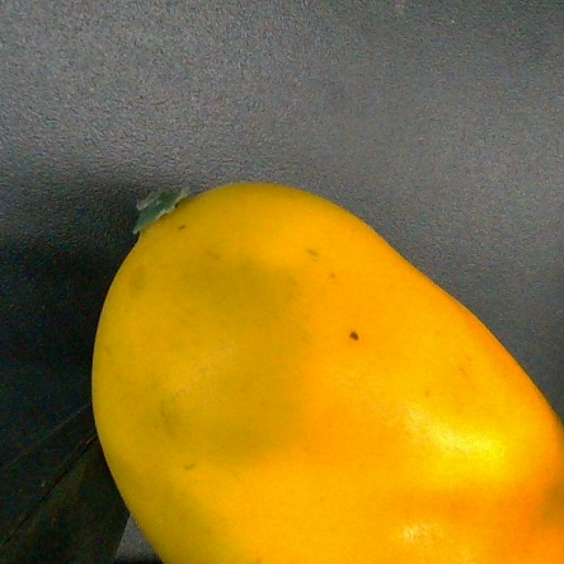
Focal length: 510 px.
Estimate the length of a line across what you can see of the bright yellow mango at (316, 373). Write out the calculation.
True size ~ 6.6 cm
Endpoints: (93, 373), (525, 373)
Size in pixels = 525 - 93 = 432 px
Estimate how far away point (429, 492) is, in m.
0.06
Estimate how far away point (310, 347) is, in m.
0.07
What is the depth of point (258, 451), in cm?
6.2
